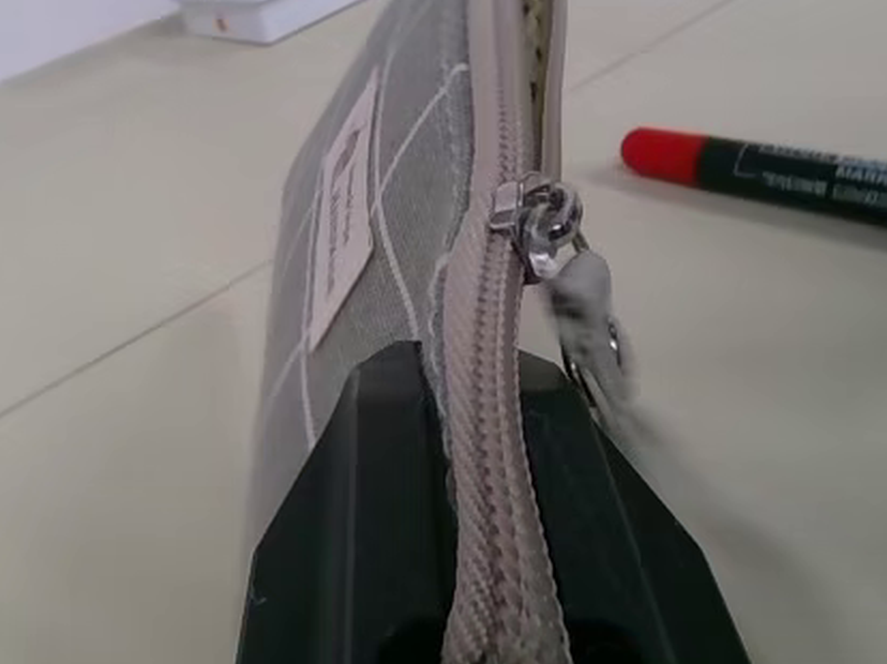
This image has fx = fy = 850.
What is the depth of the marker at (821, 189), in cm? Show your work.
Real size ≈ 1.8 cm
Endpoints: (818, 211), (827, 152)
Apparent size = √((827 − 818)² + (211 − 152)²) = 60 px
Depth = focal length × real size / apparent size = 850 × 1.8 / 60 = 25.5 cm
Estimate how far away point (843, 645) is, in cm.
14.5
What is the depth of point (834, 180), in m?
0.249
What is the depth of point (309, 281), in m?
0.145
